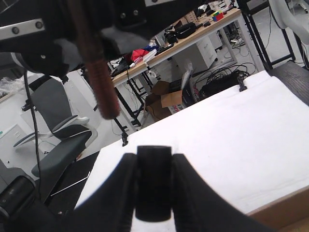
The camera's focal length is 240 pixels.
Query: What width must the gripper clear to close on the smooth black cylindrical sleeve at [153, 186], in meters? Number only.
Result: 0.015
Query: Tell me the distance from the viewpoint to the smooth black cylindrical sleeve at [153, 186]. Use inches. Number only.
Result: 4.3
